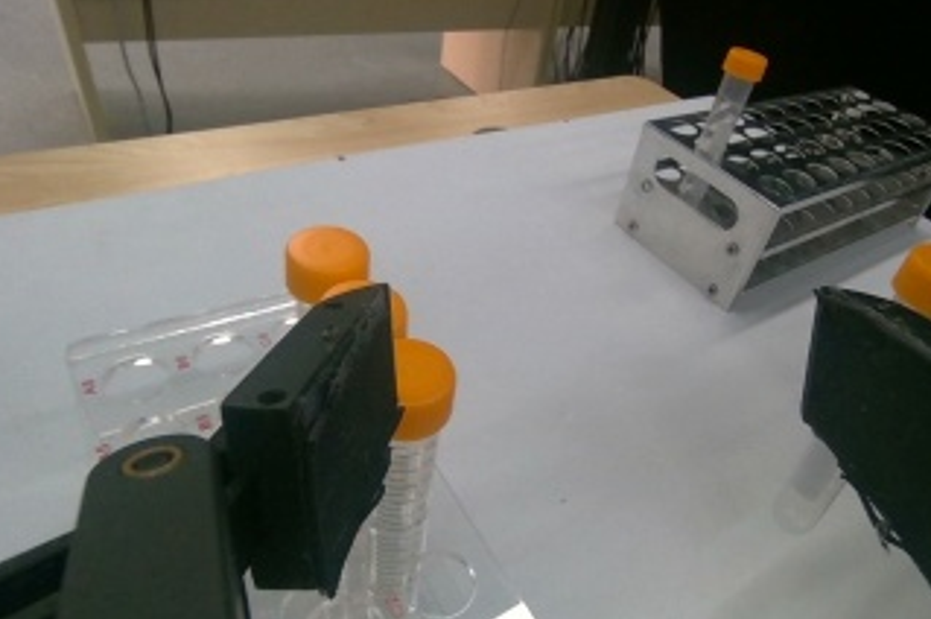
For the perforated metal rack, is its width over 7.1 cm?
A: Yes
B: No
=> A
